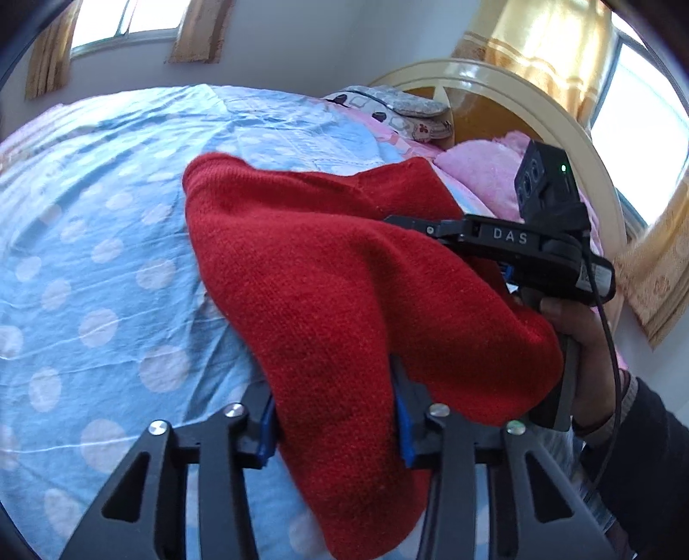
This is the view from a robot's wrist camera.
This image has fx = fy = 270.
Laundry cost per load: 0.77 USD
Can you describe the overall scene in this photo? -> A piece of red fabric is being held up over a bed by two grippers, one at the bottom of the view and one held by a person's hand on the right. The bed has a blue sheet with pale dots, and pillows lie near its curved headboard. Daylight comes in through windows with gold-coloured curtains.
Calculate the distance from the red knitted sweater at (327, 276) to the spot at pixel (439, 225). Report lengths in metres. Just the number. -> 0.101
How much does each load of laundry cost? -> Each load of laundry costs 0.77 USD.
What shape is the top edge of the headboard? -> The top edge of the headboard is a rounded arch.
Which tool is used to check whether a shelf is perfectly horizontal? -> A spirit level
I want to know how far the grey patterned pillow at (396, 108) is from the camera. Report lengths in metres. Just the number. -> 0.886
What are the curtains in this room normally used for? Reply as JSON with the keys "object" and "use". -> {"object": "curtains", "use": "covering windows to block light and give privacy"}
